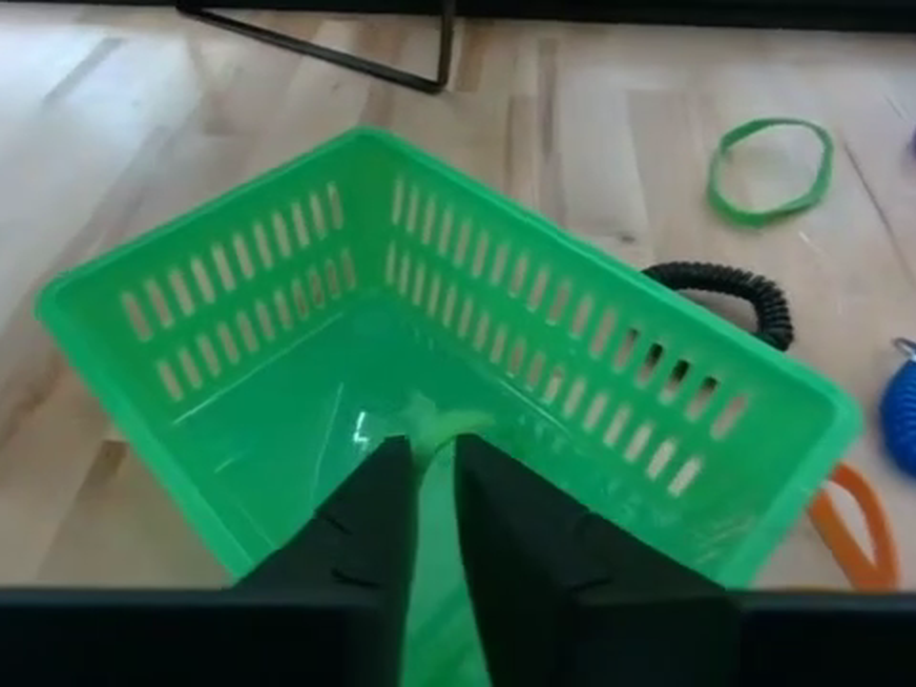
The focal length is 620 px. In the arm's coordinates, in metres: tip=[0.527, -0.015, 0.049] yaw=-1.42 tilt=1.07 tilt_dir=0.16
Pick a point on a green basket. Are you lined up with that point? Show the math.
Green basket: pixel (241, 327)
Where the gripper would land, going straight down: (425, 587)
Offset right in the picture ~ -0.053 m
Offset up in the picture ~ 0.072 m
Picture right, in the arm's axes = (cos(yaw), sin(yaw)) = (cos(-1.42), sin(-1.42)) = (0.150, -0.989)
Picture up, in the arm's axes = (-sin(yaw), cos(yaw)) = (0.989, 0.150)
Move = offset right * picture right + offset up * picture up = -0.053 * (0.150, -0.989) + 0.072 * (0.989, 0.150) = (0.063, 0.063) m
New position = tip + move = (0.527, -0.015) + (0.063, 0.063) = (0.590, 0.048) m
Length of the move = sqrt(0.063**2 + 0.063**2) = 0.089 m
Lined up (within 0.02 m)? 0.089 >= 0.02, so no
